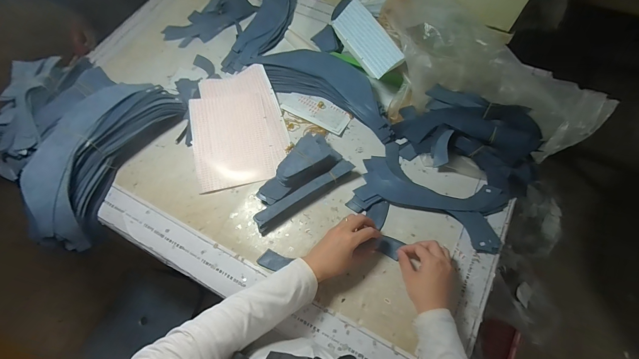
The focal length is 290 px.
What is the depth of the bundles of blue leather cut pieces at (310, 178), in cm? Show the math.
Opposite edges: (253, 219), (338, 152)
True size ~ 19.8 cm
Size in pixels = sqrt((338 - 253)**2 + (219 - 152)**2) = 108 px
Distance from the camera = focal length * true size / size in pixels = 290 * 19.8 / 108 = 53.2 cm
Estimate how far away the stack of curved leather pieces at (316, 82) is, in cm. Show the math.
Opposite edges: (251, 62), (390, 129)
True size ~ 32.9 cm
Size in pixels = sqrt((390 - 251)**2 + (129 - 62)**2) = 154 px
Distance from the camera = focal length * true size / size in pixels = 290 * 32.9 / 154 = 62.0 cm
